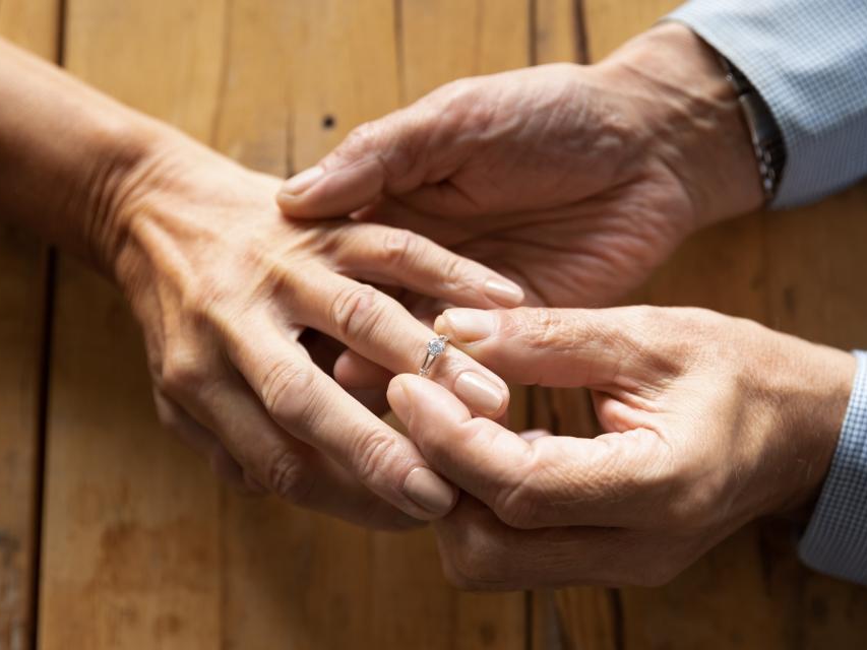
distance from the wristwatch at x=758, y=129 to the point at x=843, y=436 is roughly 11.9 centimetres
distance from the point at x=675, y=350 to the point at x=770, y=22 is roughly 13.9 centimetres
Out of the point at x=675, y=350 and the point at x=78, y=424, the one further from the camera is the point at x=78, y=424.
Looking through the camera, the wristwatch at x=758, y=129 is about 43.9 centimetres away.
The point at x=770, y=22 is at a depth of 43.3 centimetres.
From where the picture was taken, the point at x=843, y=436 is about 39.2 centimetres away.
